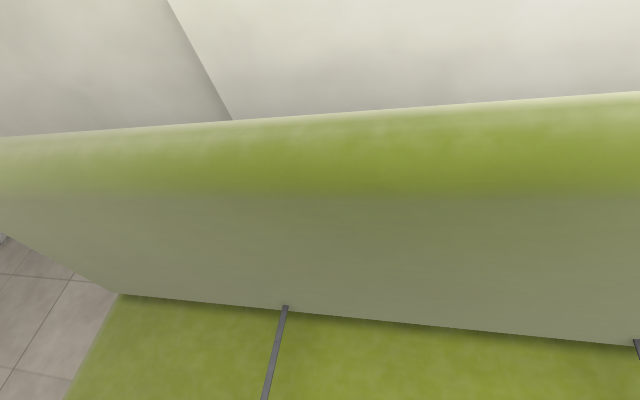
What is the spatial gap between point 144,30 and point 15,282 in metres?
2.170

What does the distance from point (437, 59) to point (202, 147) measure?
553 mm

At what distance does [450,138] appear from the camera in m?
0.485

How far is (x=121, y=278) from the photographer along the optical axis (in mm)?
1133

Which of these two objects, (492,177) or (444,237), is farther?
(444,237)

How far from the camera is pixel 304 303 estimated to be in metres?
1.014

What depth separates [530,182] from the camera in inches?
18.09

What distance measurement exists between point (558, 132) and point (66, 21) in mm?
1185

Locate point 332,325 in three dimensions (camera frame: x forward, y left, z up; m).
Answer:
(1.118, -0.041, -0.415)

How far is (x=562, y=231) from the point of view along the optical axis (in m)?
0.519

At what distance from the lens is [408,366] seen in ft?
3.268

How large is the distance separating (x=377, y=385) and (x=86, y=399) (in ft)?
3.256

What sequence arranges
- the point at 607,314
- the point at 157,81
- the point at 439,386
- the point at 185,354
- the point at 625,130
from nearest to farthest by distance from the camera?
the point at 625,130 → the point at 607,314 → the point at 439,386 → the point at 157,81 → the point at 185,354

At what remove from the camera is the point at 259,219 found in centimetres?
65.1

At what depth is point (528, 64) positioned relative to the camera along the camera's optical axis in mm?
743

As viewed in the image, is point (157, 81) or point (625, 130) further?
point (157, 81)

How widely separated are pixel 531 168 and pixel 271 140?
38.7 cm

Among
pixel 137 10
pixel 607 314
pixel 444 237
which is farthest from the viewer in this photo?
pixel 137 10

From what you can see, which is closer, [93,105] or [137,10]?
[137,10]

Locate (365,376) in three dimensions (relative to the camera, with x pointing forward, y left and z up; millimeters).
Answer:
(1006, -135, -524)

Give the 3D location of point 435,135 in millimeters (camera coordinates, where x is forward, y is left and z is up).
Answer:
(493, -168, 94)

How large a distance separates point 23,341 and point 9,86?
1481 mm

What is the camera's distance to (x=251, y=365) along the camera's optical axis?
3.612 feet
